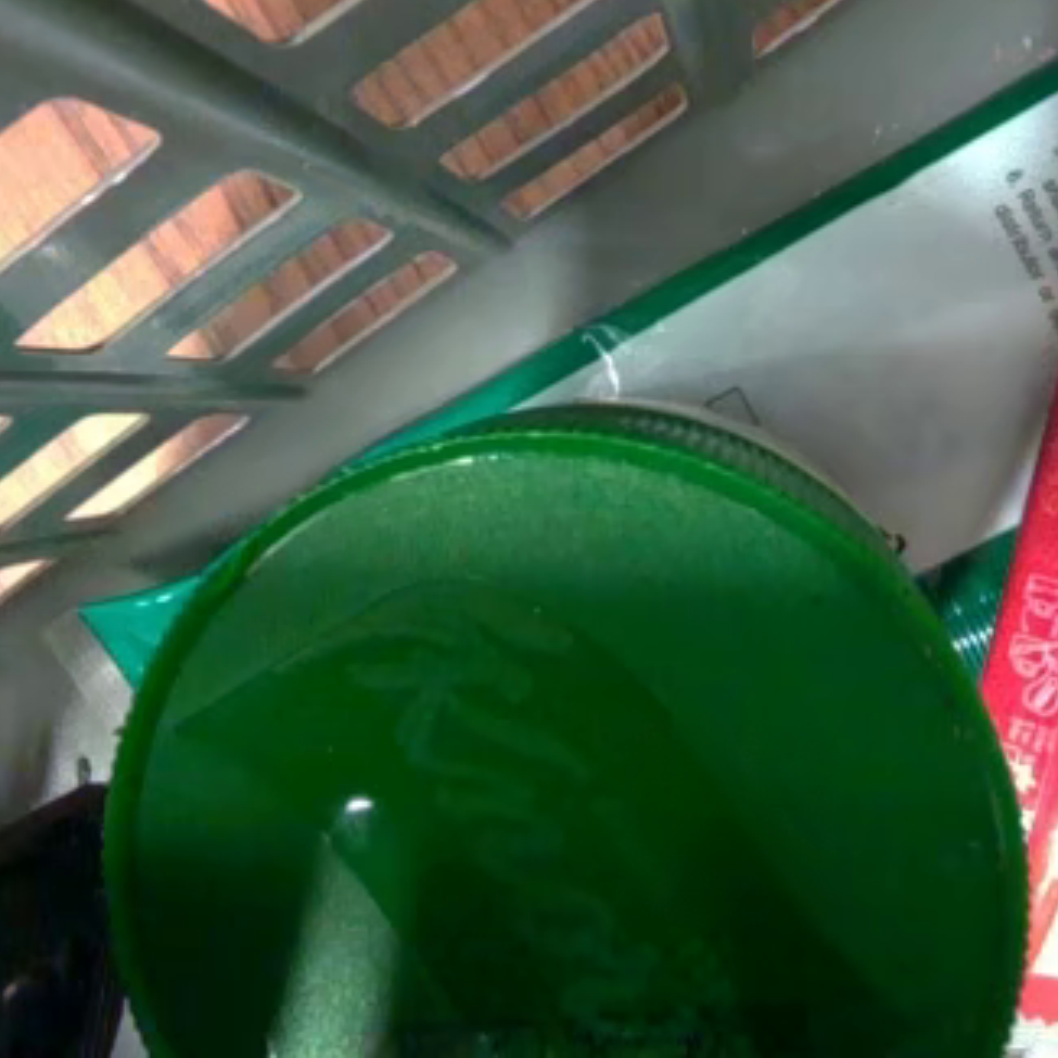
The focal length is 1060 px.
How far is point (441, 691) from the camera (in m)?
0.071
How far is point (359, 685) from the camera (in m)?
0.071
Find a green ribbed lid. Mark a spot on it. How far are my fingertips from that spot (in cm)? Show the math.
Where the fingertips would meet: at (623, 849), depth ≈ 9.5 cm
Green ribbed lid: at (564, 799), depth ≈ 7.1 cm
Forward = object depth - fingertip depth = 7.1 - 9.5 = -2.4 cm
Right of the fingertips ≈ -0.4 cm
Down from the fingertips ≈ -1.2 cm
Straight-line distance = sqrt(forward^2 + right^2 + down^2) = sqrt((-2.4)^2 + (-0.4)^2 + (-1.2)^2) = 2.7 cm
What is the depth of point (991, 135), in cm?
14.5
